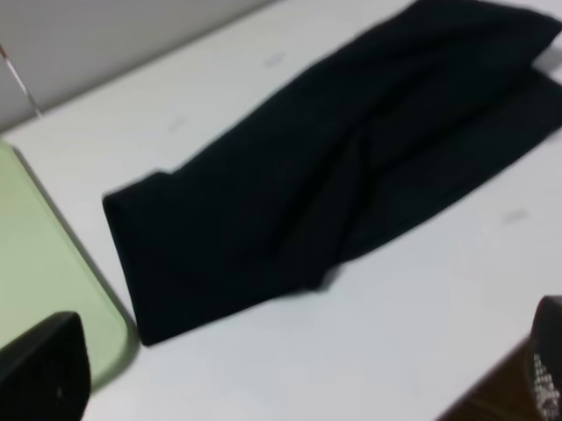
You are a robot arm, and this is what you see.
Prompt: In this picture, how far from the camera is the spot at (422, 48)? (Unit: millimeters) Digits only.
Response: 608

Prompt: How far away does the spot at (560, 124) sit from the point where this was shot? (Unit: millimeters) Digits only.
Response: 542

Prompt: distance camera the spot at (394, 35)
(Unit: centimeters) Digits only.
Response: 62.8

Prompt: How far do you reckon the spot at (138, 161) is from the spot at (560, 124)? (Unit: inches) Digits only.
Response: 17.6

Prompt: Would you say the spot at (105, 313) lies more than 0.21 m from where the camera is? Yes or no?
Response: yes

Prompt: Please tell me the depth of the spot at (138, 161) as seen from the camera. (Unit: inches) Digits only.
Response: 23.7

